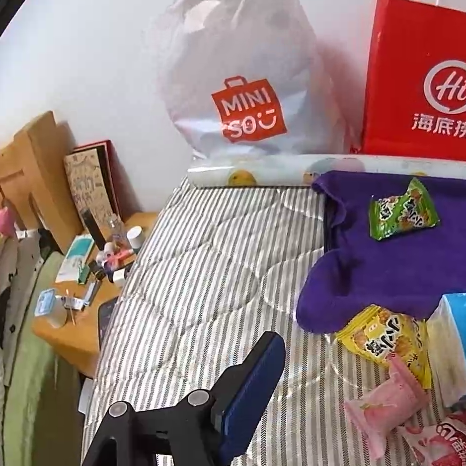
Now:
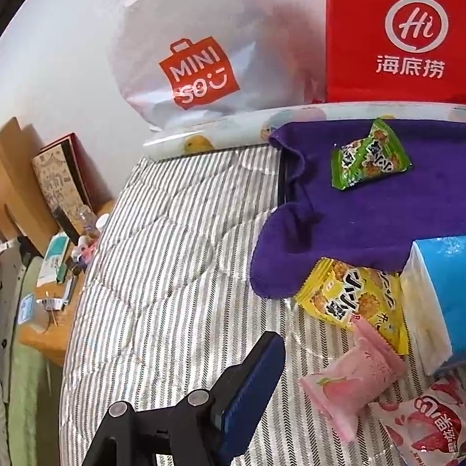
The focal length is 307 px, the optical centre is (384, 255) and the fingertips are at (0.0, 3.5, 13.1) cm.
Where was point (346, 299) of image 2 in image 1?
[386, 340]
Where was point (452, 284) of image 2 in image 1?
out of view
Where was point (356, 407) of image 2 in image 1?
[387, 430]
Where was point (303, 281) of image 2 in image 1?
[348, 321]
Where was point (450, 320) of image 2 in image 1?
out of view
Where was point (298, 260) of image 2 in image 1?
[345, 302]
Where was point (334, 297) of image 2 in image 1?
[375, 337]
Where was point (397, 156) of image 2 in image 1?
[428, 212]
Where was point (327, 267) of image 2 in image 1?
[373, 312]
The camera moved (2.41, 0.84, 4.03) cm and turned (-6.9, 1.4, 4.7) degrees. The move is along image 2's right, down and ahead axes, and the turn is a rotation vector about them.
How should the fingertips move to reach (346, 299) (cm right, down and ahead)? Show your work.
Same point in image 1: (386, 340)
Lens distortion: small
With the camera's turn undone = (386, 340) rotated by (6.9, -1.4, -4.7) degrees = (384, 301)
Disparity in x = 384 - 346 = 38 px
Pixels from centre = 384 - 384 = 0 px
Depth = (focal length * move right - pixels from centre * move ahead) / disparity = (307 * 2.41 - 0 * 4.03) / 38 = (739.87 - 0) / 38 = 739.87 / 38 = 19.5 cm
Right of the camera = (x - centre x) * depth / focal length = (346 - 384) * 19.5 / 307 = -2.4 cm
Down from the camera = (y - centre y) * depth / focal length = (299 - 255) * 19.5 / 307 = 2.8 cm
Offset = (right, down, depth) - fingertips = (-2.4, 2.8, 19.5) - (0.0, 3.5, 13.1) = (-2.4, -0.7, 6.4) cm
Between the fingers? no
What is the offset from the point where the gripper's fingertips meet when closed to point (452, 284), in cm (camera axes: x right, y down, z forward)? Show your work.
Same point in image 1: out of view, so can't triangulate
Estimated depth ≈ 19.2 cm
Right of the camera = (x - centre x) * depth / focal length = (452 - 384) * 19.2 / 307 = 4.3 cm
Down from the camera = (y - centre y) * depth / focal length = (284 - 255) * 19.2 / 307 = 1.8 cm
Offset = (right, down, depth) - fingertips = (4.3, 1.8, 19.2) - (0.0, 3.5, 13.1) = (4.3, -1.7, 6.1) cm
Between the fingers? no
